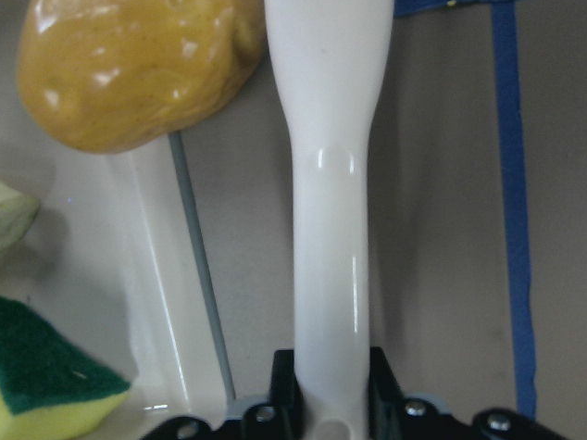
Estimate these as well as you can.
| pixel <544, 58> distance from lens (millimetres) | 176 |
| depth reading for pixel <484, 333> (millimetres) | 190 |
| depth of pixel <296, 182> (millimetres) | 130 |
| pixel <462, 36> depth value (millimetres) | 177 |
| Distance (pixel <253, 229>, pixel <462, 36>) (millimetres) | 120 |
